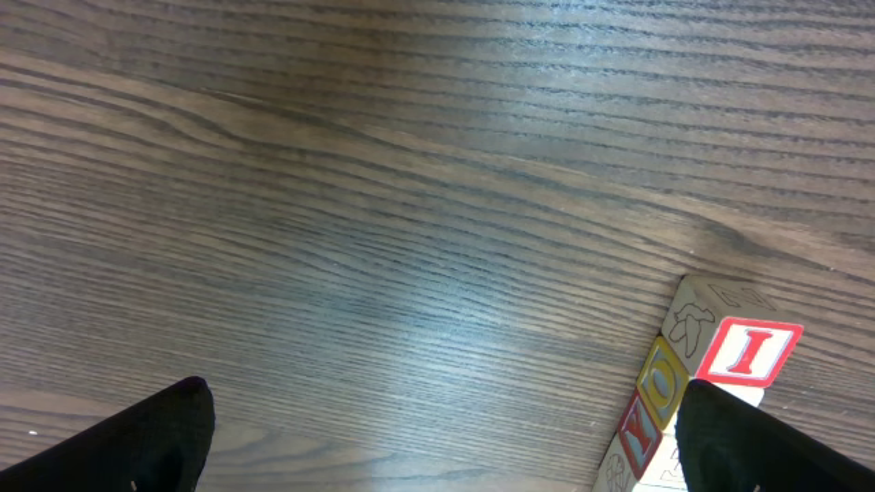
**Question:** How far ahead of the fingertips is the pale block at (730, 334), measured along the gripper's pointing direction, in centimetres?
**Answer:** 5.6 centimeters

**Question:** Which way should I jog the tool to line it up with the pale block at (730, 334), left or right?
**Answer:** right

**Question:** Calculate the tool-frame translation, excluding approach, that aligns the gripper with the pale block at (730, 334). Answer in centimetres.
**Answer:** right: 10.4 centimeters / down: 2.5 centimeters

